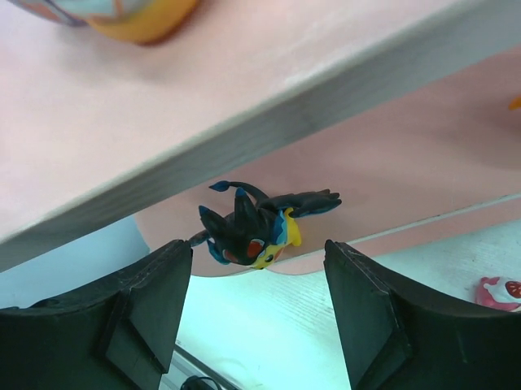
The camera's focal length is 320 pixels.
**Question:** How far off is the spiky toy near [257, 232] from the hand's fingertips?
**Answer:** Around 0.005 metres, I'd say.

